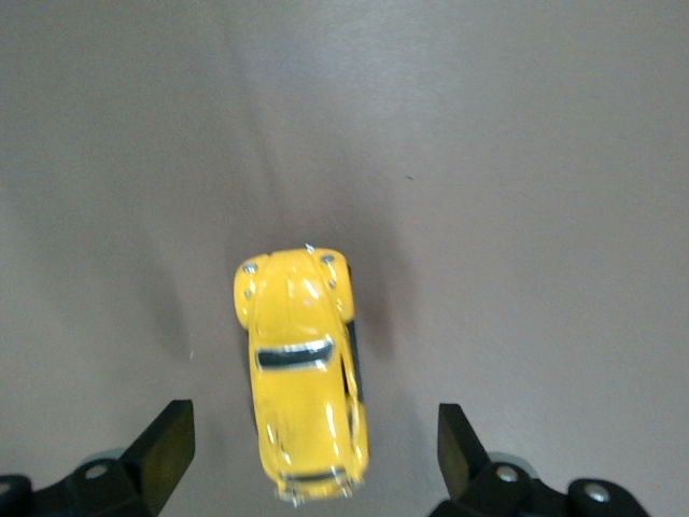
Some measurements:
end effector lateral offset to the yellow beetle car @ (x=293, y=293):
0.009 m to the left
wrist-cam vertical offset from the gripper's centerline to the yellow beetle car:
0.048 m up
